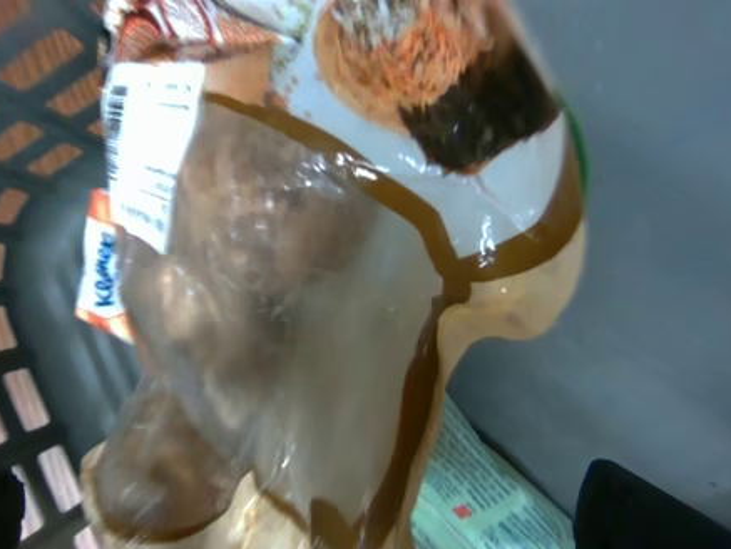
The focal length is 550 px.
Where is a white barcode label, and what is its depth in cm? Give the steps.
Pixel: (153, 92)
Edge pixels: (129, 233), (157, 64)
Span in the image = √((157 - 129)² + (233 - 64)²) = 171 px
Real span ≈ 4.0 cm
Distance from the camera = focal length × real span / span in the image = 550 × 4.0 / 171 = 12.9 cm
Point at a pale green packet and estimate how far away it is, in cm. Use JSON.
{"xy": [494, 541], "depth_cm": 18.2}
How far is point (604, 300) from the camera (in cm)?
19.7
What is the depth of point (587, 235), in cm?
19.7
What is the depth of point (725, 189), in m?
0.186
